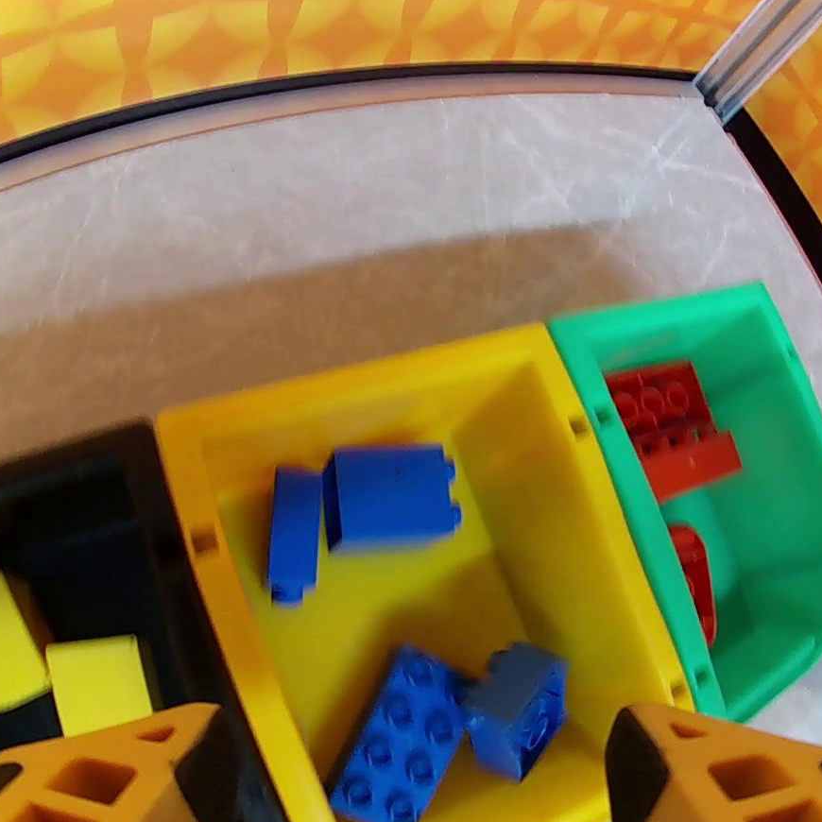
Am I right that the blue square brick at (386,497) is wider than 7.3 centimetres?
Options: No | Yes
No
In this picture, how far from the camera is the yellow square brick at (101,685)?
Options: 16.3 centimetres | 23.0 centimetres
16.3 centimetres
